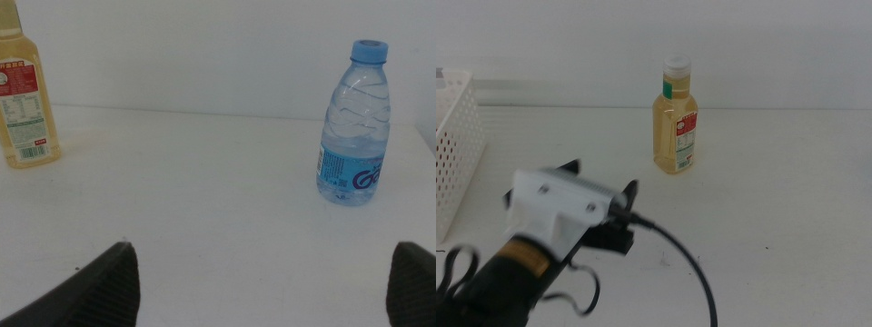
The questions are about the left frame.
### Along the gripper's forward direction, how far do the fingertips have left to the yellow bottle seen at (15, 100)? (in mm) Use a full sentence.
Along where the gripper points, the separation between its tips and the yellow bottle seen at (15, 100) is 331 millimetres.

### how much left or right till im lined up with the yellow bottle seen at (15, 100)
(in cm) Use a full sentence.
The left-right offset of the yellow bottle seen at (15, 100) with respect to the end effector is 24.7 centimetres left.

